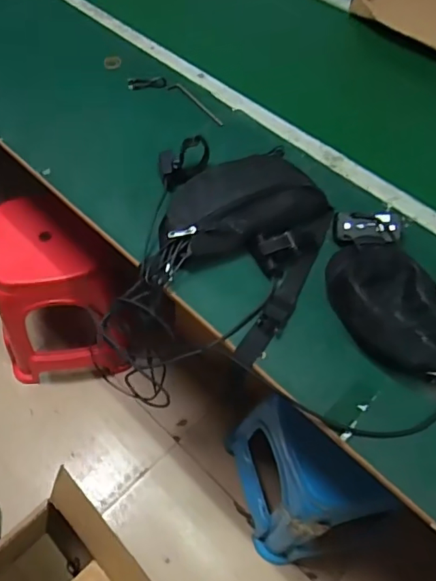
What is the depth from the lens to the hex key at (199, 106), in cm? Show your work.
Edges: (169, 85), (223, 123)
Real span across the view: about 13.3 cm
Span in pixels = sqrt((223 - 169)^2 + (123 - 85)^2) = 66 px
Focal length: about 520 px
Distance from the camera = focal length * real span / span in pixels = 520 * 13.3 / 66 = 104.8 cm
